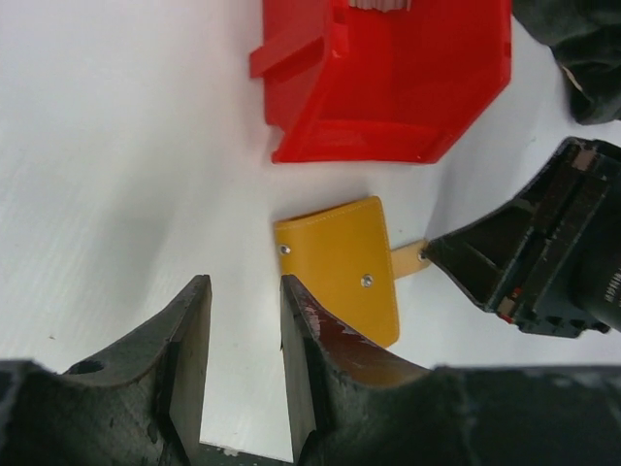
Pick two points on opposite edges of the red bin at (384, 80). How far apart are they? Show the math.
Real size ~ 13.0 cm
Opposite edges: (264, 81), (507, 81)
Size in pixels = 507 - 264 = 243 px
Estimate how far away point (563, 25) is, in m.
0.335
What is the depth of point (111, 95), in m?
0.205
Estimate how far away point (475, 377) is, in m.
0.032
